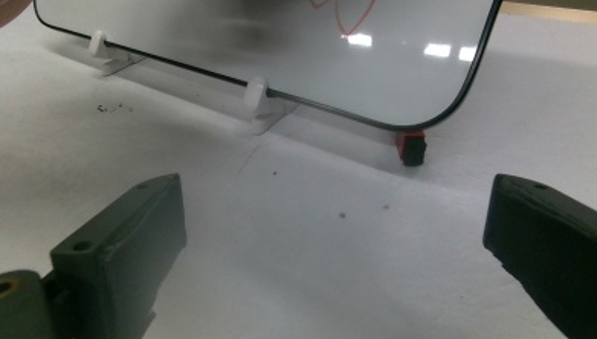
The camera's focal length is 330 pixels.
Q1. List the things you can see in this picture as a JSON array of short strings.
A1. ["glossy white board with a dark edge", "two white clips or stands", "small red and black block", "two dark gripper fingers", "white surface with dark specks"]

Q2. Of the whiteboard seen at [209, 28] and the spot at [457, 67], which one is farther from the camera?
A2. the whiteboard seen at [209, 28]

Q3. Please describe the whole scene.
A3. A glossy white board with a dark rim and red marks drawn on it is propped above a white surface, with two small white supports and a red and black block along its lower edge. The surface has a few dark specks on it. Two dark gripper fingers reach in from the left and right, with nothing held between them.

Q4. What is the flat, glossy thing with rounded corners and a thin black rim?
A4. It looks like a small whiteboard.

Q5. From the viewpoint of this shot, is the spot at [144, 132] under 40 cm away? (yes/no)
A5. yes

